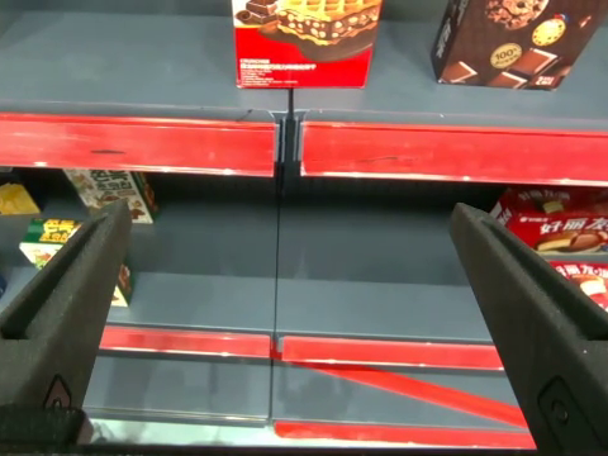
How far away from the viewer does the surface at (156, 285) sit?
0.612 metres
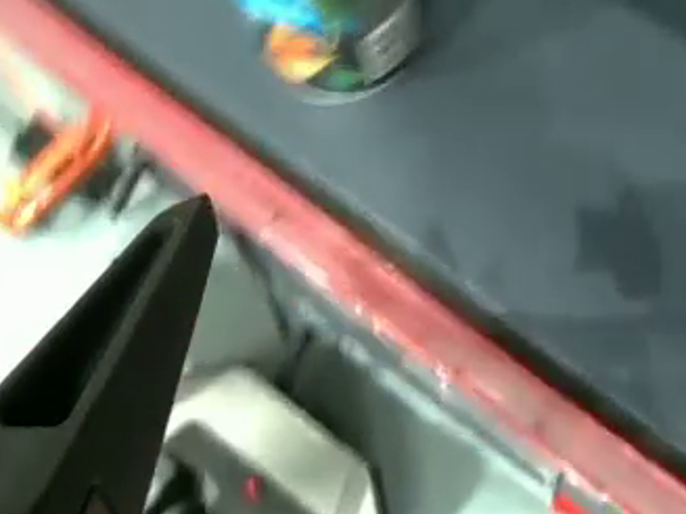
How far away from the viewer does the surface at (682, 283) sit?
0.251 metres
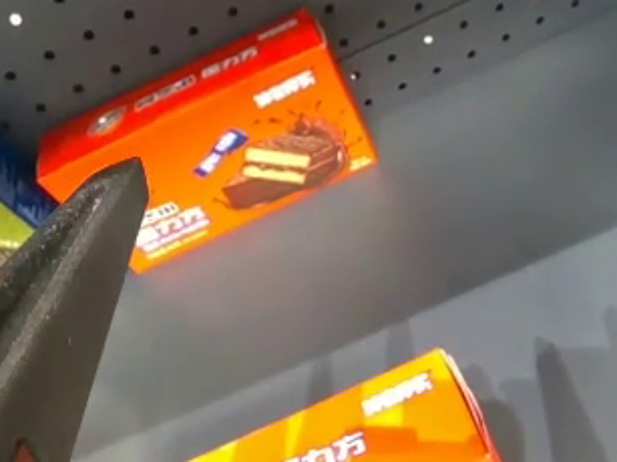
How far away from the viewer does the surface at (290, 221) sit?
0.430 metres
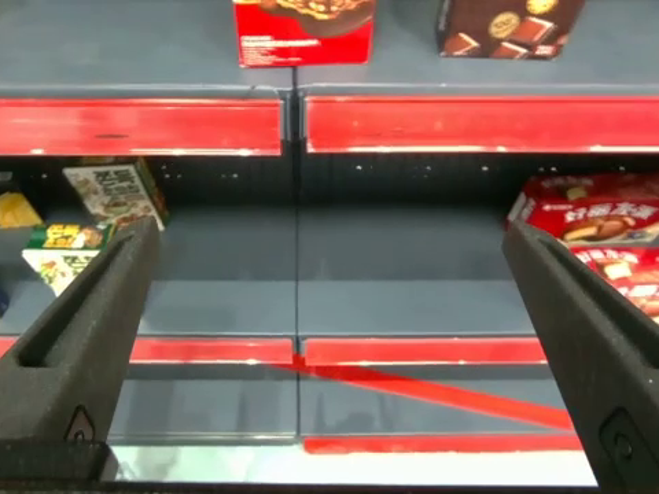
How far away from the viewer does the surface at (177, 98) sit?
0.329 metres
